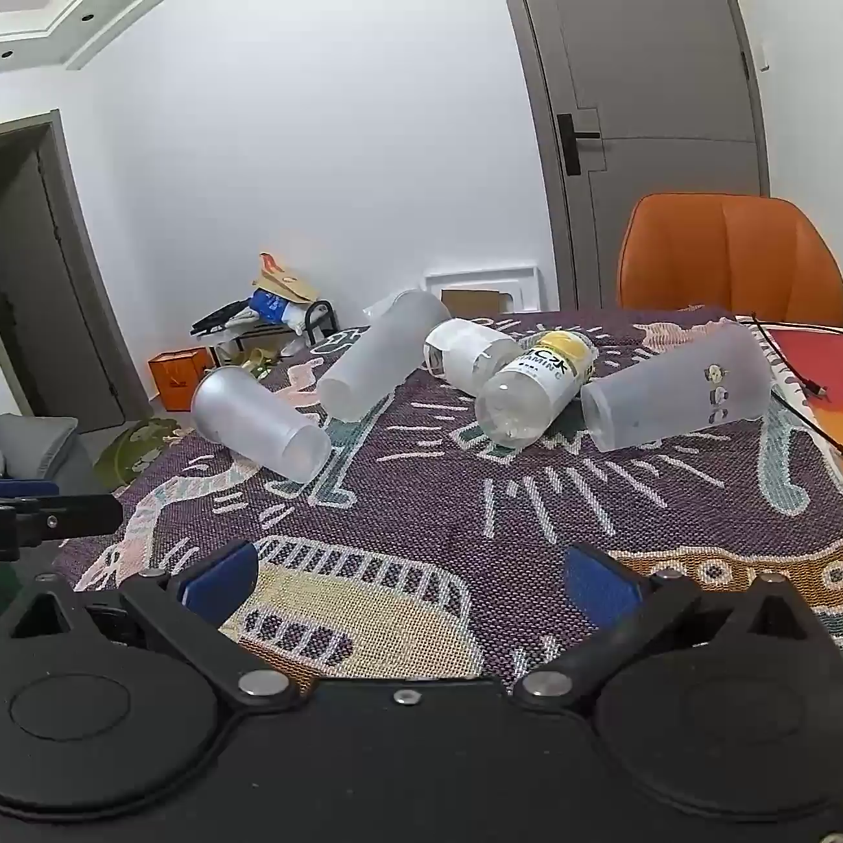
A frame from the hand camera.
How far is the plastic bottle @ [517, 405] from me, looking through this camera?
375 millimetres
Would a ruler show the plastic bottle @ [517, 405] as wider than 100 millimetres?
Nope
